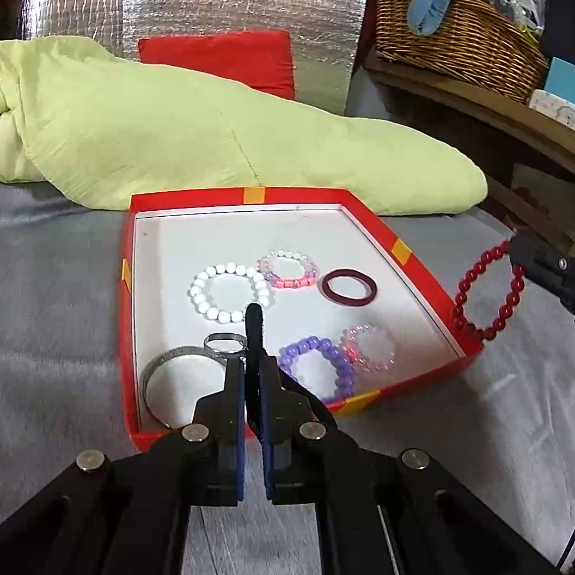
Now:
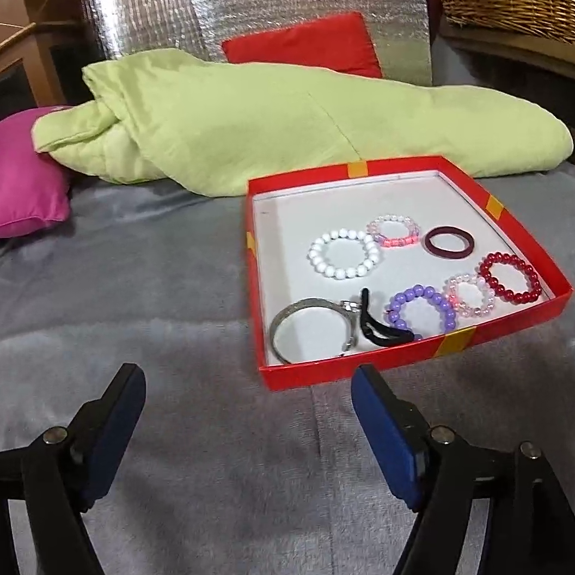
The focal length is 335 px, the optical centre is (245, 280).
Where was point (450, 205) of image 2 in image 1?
[352, 245]
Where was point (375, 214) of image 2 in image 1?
[269, 248]
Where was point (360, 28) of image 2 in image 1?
[284, 47]
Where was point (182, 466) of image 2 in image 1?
hidden
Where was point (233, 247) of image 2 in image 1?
[109, 271]
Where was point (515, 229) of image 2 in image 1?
[422, 277]
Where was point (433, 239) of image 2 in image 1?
[331, 283]
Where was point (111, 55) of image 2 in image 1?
[27, 36]
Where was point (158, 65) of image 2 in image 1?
[66, 53]
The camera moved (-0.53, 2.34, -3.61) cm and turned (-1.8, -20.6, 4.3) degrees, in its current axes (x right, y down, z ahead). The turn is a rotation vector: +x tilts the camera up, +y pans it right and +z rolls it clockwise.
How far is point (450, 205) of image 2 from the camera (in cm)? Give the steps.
Match in image 1: (352, 245)
Lens distortion: too large to triangulate
Depth ≈ 32.6 cm
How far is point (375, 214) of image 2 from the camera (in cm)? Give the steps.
Match in image 1: (269, 248)
Lens distortion: too large to triangulate
Depth ≈ 33.7 cm
